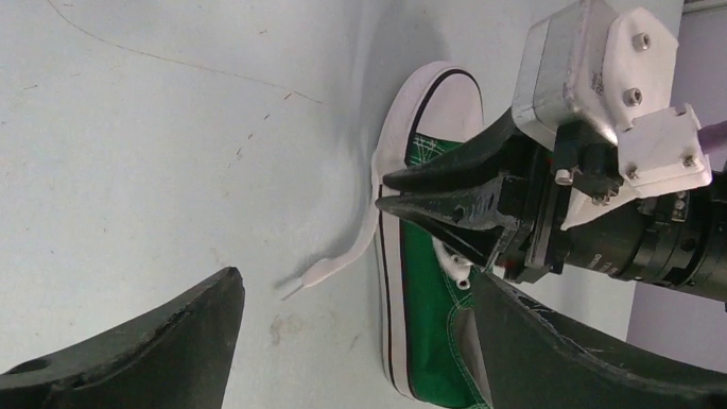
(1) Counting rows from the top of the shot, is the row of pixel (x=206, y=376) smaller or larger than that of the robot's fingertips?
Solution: The row number is larger for pixel (x=206, y=376).
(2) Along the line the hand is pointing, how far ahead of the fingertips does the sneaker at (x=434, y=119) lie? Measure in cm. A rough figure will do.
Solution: Roughly 17 cm ahead of the tips.
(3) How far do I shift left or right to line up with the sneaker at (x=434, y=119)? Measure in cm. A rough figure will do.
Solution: Best guess: 5 cm right.
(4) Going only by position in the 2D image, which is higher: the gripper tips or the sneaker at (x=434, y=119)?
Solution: In the 2D image, the sneaker at (x=434, y=119) appears higher than the gripper tips.
